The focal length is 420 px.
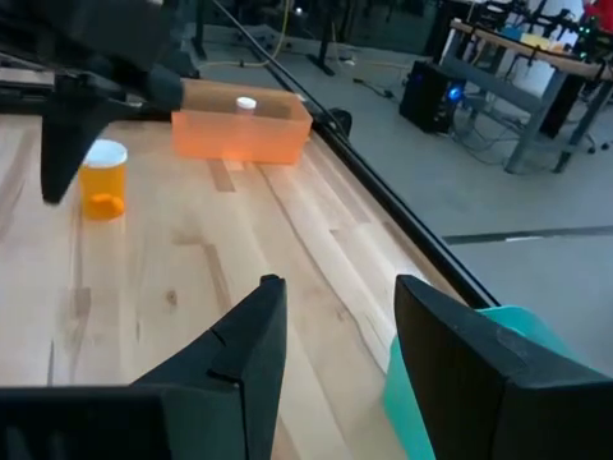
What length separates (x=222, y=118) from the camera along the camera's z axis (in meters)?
0.52

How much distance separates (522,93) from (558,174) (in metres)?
0.74

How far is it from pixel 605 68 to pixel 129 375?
352.5 centimetres

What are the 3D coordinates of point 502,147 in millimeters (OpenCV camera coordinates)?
(1629, -685, 3409)

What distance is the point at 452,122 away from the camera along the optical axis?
3574 mm

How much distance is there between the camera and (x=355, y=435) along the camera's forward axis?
10.83 inches

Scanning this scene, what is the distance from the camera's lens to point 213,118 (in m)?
0.52

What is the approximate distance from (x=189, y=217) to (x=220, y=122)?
15.0cm

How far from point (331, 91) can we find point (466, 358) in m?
4.07

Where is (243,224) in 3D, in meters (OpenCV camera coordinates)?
(-0.068, -0.006, 0.445)

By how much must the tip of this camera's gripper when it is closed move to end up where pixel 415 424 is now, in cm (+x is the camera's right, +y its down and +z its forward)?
(5.6, 10.3, 14.6)

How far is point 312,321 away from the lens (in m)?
0.35

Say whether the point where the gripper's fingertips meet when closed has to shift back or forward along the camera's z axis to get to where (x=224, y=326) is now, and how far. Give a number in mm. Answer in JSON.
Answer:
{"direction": "back", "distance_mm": 32}

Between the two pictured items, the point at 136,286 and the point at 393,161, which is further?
the point at 393,161

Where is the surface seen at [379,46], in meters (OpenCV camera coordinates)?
(0.909, -2.270, 5.086)

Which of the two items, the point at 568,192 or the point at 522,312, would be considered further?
the point at 568,192

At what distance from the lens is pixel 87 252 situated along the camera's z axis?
36.5 centimetres

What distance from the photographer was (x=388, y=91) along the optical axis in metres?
4.25

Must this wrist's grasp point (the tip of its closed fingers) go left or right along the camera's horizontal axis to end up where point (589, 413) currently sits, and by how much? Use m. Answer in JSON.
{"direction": "right", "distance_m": 0.018}

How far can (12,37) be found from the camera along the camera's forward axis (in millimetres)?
200

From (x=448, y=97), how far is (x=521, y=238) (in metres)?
1.51

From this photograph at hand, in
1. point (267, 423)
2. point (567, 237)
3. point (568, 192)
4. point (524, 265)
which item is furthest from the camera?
point (568, 192)

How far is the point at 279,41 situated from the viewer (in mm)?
4615

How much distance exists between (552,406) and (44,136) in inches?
11.59

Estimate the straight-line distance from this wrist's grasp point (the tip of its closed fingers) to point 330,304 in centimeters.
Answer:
26.7

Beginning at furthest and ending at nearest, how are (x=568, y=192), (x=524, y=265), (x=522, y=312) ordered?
(x=568, y=192)
(x=524, y=265)
(x=522, y=312)

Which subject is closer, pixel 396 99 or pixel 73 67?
pixel 73 67
